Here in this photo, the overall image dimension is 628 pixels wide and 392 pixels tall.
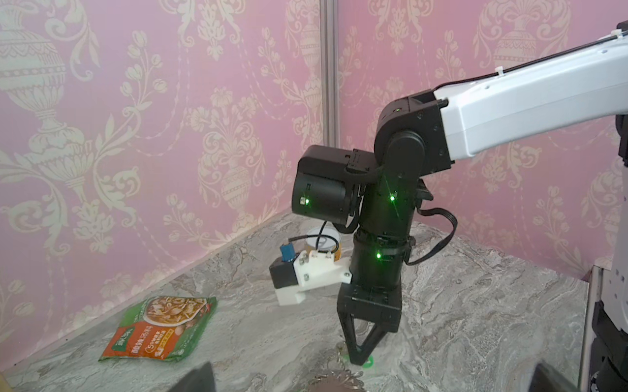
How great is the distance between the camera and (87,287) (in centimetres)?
66.1

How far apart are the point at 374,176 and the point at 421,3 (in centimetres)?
58.2

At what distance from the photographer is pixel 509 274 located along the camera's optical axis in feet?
2.084

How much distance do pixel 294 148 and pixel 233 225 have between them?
248mm

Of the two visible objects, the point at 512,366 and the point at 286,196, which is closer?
the point at 512,366

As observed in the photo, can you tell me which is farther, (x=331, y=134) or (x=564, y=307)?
(x=331, y=134)

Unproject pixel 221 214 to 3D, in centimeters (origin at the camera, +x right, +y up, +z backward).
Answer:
(-20.5, -3.9, -82.1)

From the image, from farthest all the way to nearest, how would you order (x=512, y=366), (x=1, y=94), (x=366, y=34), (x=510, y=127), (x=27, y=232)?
(x=366, y=34) > (x=27, y=232) > (x=1, y=94) > (x=512, y=366) > (x=510, y=127)

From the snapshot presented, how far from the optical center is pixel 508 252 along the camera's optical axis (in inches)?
29.89

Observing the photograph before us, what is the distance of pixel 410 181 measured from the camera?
291 mm

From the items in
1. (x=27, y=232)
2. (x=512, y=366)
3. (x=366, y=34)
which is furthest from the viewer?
(x=366, y=34)

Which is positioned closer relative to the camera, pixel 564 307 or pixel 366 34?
pixel 564 307

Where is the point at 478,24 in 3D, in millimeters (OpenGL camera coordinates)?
(345, 336, -641)

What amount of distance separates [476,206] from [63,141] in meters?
0.812

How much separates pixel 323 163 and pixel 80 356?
525 mm

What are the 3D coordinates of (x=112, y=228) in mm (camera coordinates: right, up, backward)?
(-349, -54, -663)

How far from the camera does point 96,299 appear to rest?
67.8 cm

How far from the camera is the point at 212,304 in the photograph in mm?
646

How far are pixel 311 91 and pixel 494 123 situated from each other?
70.6 cm

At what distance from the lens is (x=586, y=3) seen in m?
0.508

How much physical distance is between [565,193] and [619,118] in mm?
409

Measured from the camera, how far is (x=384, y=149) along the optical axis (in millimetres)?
293

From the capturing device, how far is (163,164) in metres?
0.693
